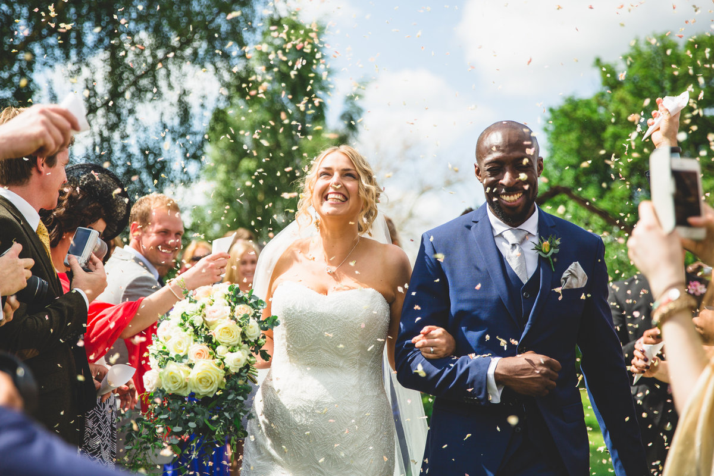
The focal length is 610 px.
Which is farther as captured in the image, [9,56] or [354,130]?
[354,130]

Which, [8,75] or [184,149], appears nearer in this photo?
[8,75]

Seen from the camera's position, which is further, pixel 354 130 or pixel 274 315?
pixel 354 130

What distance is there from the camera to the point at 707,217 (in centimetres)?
194

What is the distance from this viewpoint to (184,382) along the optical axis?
3.58 m

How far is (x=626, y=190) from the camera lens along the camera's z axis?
27750 millimetres

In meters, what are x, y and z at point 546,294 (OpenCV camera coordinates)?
(0.98, 0.29, 3.18)

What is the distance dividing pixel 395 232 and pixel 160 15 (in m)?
11.7

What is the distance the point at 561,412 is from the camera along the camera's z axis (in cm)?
312

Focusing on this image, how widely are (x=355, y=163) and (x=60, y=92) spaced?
11.0 metres

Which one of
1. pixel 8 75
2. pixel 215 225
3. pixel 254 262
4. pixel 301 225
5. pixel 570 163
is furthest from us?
pixel 570 163

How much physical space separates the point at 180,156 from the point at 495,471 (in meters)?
13.3

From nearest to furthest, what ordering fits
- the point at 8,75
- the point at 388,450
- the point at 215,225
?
the point at 388,450, the point at 8,75, the point at 215,225

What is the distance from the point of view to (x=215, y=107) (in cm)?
1623

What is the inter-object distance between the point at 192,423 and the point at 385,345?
1.44 metres

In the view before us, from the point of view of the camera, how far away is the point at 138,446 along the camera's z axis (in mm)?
3811

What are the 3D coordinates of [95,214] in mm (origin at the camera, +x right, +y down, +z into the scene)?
(-1759, -158, 4125)

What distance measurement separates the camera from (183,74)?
1545 cm

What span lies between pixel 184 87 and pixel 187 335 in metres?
12.8

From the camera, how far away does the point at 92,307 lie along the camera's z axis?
4.39 metres

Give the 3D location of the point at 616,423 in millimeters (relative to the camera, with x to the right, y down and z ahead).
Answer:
(1349, 968, 3193)

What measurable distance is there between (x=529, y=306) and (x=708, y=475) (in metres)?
1.33

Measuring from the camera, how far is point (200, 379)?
11.8ft
